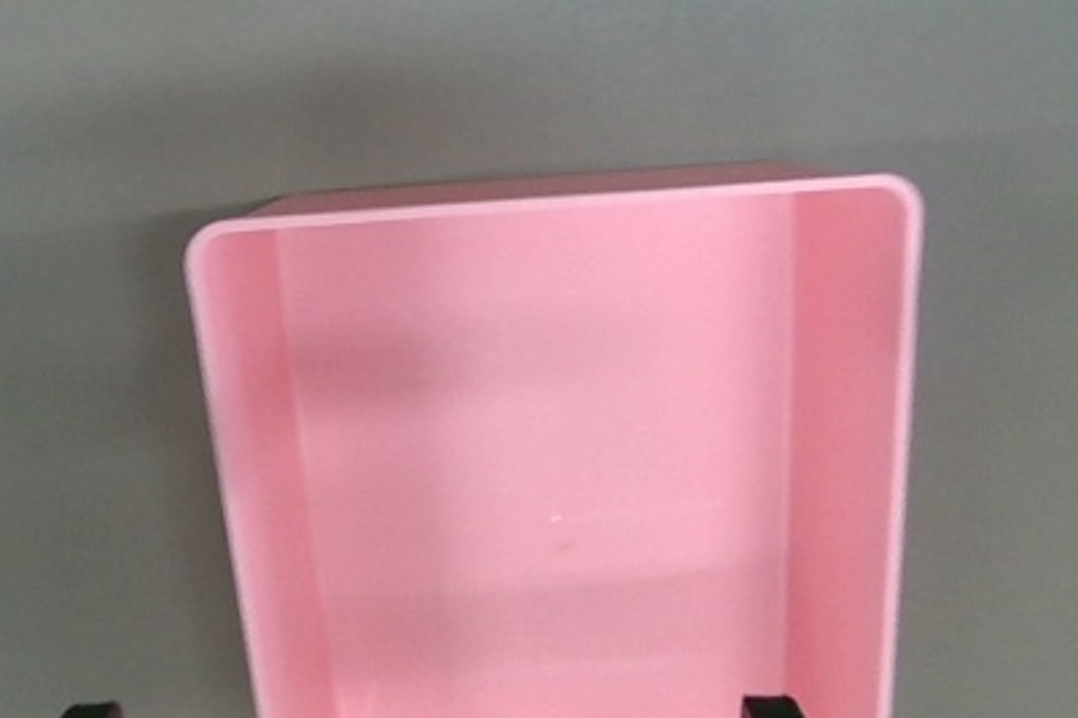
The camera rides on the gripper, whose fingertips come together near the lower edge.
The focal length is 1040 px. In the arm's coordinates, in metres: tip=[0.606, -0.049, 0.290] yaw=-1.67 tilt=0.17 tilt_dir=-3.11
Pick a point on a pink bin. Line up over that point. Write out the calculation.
Pink bin: at (555, 496)
Going straight down, the gripper lands at: (454, 284)
Gap right in the image ≈ 0.043 m
Gap up in the image ≈ -0.100 m
Image right, in the arm's axes = (cos(yaw), sin(yaw)) = (cos(-1.67), sin(-1.67)) = (-0.099, -0.995)
Image up, in the arm's axes = (-sin(yaw), cos(yaw)) = (0.995, -0.099)
Move = gap right × image right + gap up × image up = 0.043 × (-0.099, -0.995) + (-0.100) × (0.995, -0.099) = (-0.104, -0.033) m
Target = tip + move = (0.606, -0.049) + (-0.104, -0.033) = (0.502, -0.082) m
Length of the move = √((-0.104)² + (-0.033)²) = 0.109 m
Lined up to begin with (within 0.02 m)? 0.109 ≥ 0.02, so no
